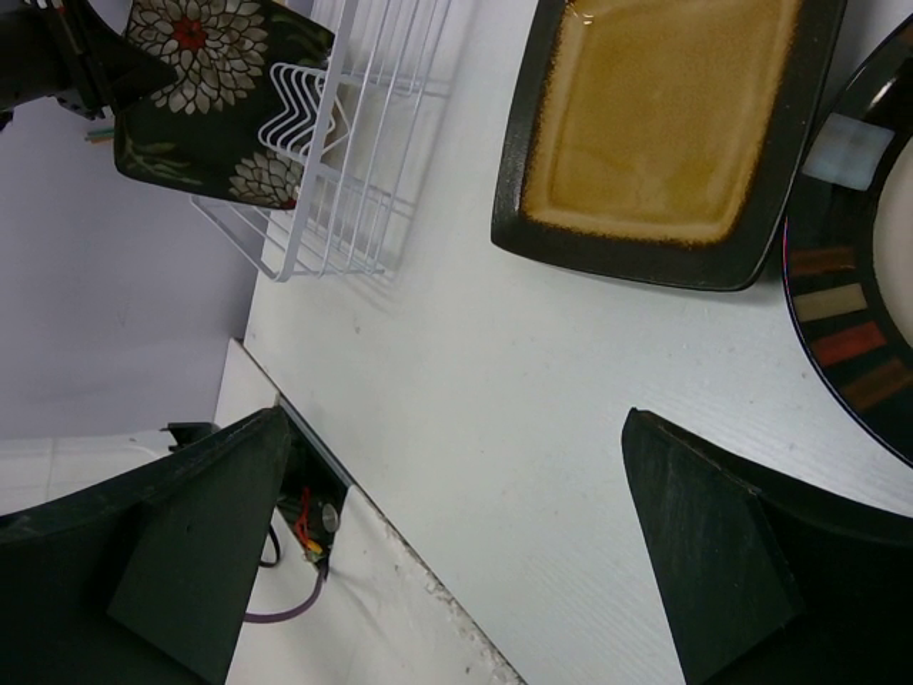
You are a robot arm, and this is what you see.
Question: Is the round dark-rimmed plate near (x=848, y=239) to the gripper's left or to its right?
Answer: Right

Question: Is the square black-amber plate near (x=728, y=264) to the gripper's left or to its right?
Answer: Right

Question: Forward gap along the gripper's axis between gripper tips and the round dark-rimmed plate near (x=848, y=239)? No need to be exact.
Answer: Roughly 11 cm

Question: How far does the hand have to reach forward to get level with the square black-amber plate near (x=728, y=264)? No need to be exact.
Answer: Roughly 13 cm

